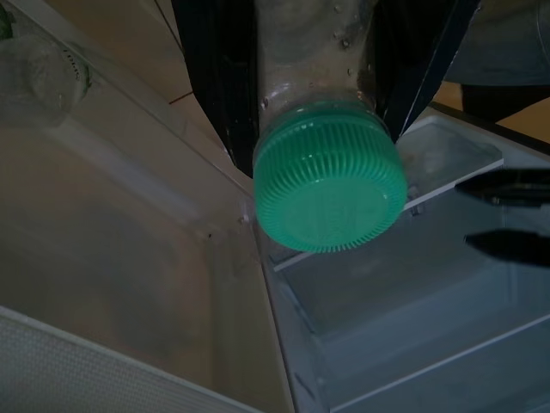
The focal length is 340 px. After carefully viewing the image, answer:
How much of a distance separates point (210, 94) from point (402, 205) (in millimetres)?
48

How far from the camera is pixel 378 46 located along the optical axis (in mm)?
72

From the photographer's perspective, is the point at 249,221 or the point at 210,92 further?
the point at 249,221

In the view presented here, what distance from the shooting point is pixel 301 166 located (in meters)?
0.06

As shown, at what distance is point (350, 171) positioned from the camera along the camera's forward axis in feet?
0.20

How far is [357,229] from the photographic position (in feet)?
0.25

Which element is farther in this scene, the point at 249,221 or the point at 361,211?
the point at 249,221

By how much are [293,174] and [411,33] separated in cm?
3.6

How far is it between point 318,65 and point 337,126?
0.69 inches

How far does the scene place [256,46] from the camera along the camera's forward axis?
70mm

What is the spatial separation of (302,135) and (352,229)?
0.02 metres

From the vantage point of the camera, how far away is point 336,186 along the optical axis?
0.211 feet

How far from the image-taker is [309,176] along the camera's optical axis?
0.206 ft

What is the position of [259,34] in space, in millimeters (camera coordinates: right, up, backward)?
(-3, 37, -70)

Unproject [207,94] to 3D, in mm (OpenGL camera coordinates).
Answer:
(-15, 26, -74)

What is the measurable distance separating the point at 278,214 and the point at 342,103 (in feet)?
0.09

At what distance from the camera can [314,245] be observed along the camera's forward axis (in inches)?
3.17

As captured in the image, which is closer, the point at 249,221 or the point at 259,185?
the point at 259,185

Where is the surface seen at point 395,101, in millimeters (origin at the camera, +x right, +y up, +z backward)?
(26, 24, -74)

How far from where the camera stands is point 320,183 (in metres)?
0.06
